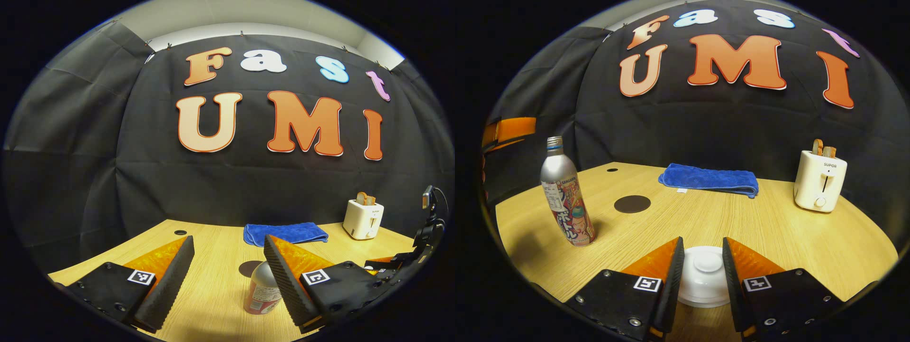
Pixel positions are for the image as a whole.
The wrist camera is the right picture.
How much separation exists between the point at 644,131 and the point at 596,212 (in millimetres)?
479

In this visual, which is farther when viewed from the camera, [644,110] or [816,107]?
[644,110]

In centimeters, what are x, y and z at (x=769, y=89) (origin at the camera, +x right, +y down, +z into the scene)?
(29.5, -33.3, 39.6)

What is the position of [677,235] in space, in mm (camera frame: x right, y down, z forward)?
(-12, 135, 258)

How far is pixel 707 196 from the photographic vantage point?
428 millimetres

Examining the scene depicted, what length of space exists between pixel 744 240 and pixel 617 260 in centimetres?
22.4

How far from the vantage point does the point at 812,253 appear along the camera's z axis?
0.483ft

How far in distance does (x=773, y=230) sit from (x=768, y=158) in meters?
0.352

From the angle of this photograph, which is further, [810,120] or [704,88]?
[704,88]

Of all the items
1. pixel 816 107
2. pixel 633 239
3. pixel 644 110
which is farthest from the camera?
pixel 644 110

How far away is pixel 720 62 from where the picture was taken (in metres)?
0.431

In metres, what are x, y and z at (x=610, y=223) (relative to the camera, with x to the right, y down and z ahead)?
(-0.163, 0.130, 0.291)

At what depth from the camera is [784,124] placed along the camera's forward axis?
425mm

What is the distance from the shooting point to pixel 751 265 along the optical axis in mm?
81

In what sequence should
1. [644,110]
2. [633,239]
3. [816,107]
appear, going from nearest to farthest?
[633,239], [816,107], [644,110]

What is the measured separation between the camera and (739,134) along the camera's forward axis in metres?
0.517

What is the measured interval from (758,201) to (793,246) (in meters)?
0.206

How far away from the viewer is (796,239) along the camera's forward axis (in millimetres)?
200

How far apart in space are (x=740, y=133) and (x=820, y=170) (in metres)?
0.326

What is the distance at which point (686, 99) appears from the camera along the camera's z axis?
1.794 ft

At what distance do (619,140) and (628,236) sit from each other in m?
0.654

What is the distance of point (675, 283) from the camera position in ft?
0.242

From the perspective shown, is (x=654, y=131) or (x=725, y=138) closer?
(x=725, y=138)
